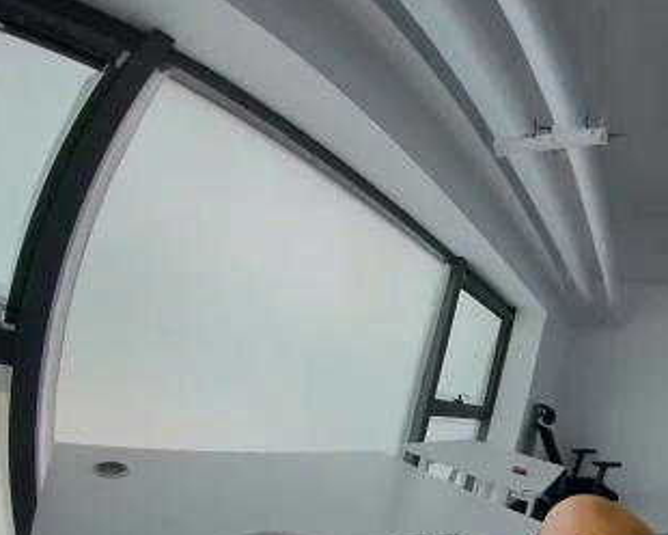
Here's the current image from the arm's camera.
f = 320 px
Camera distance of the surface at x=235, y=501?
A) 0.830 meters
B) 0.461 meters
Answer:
B
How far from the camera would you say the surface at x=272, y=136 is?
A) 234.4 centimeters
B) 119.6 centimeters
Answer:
B
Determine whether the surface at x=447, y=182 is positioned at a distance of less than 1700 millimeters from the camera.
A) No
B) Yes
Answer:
B
